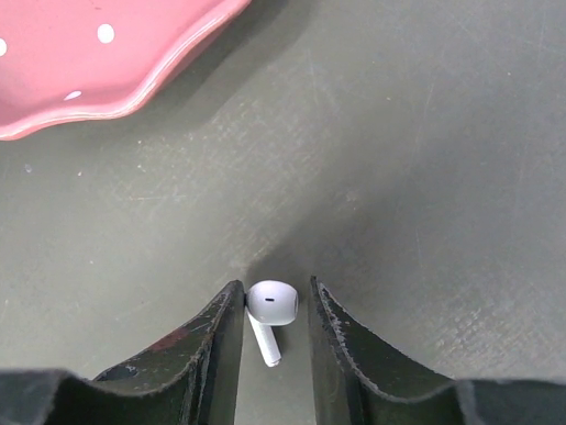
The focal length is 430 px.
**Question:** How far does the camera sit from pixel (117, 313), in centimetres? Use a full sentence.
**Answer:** Pixel (117, 313) lies at roughly 16.9 centimeters from the camera.

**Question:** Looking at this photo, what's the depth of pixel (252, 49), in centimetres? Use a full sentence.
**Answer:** The estimated depth of pixel (252, 49) from the camera is 14.9 centimeters.

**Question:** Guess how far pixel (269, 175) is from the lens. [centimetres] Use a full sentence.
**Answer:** Seen from the camera, pixel (269, 175) lies at a depth of 15.1 centimeters.

